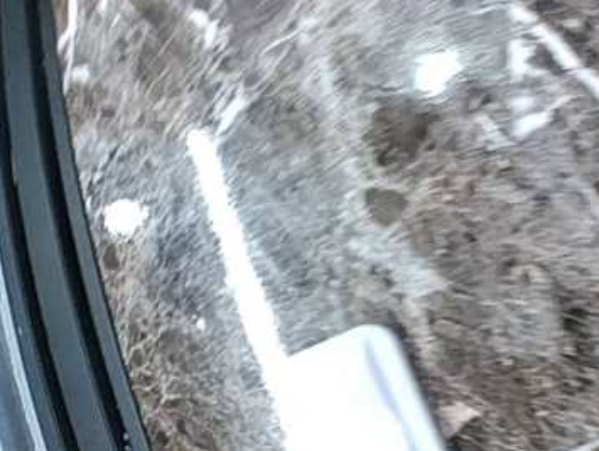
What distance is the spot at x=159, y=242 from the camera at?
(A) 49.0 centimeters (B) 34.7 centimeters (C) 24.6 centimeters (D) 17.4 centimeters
(C) 24.6 centimeters

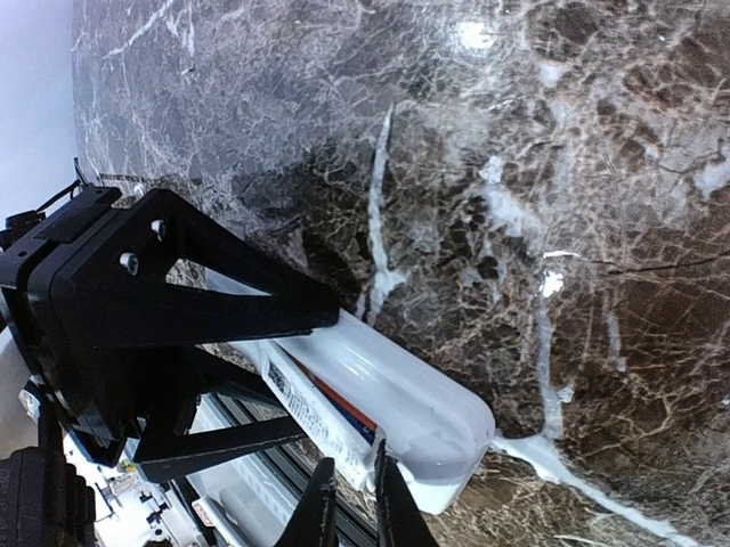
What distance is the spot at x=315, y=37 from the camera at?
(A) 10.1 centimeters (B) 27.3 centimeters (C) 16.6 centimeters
(A) 10.1 centimeters

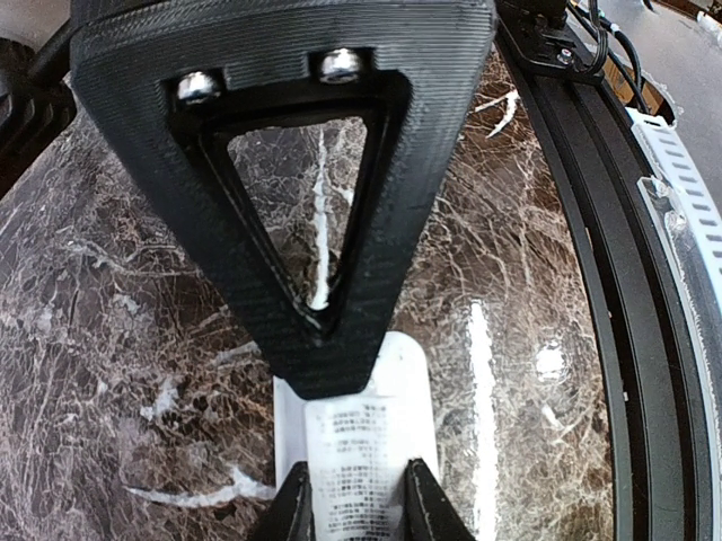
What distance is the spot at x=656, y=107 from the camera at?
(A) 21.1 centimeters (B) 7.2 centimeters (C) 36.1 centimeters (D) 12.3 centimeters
(A) 21.1 centimeters

